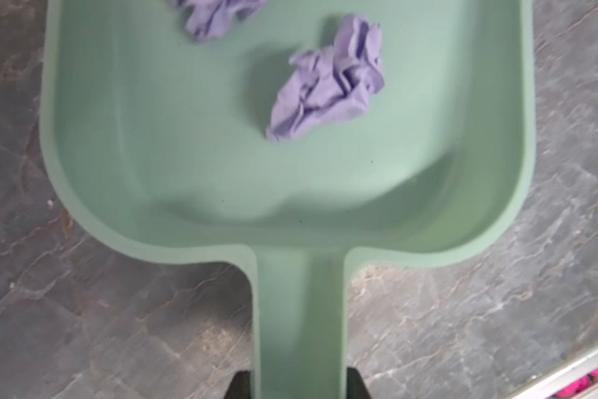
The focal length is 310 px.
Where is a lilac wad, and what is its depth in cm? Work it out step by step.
Position in the image: (325, 94)
Edge pixels: (266, 131), (381, 45)
Span in pixels = sqrt((381 - 266)^2 + (131 - 45)^2) = 144 px
Physical span: about 4.6 cm
Distance from the camera = focal length * physical span / span in pixels = 310 * 4.6 / 144 = 9.9 cm
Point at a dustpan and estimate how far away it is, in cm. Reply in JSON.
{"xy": [402, 185], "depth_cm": 11.8}
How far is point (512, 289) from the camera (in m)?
0.139
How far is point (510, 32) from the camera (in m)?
0.101
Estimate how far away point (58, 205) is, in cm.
11.7
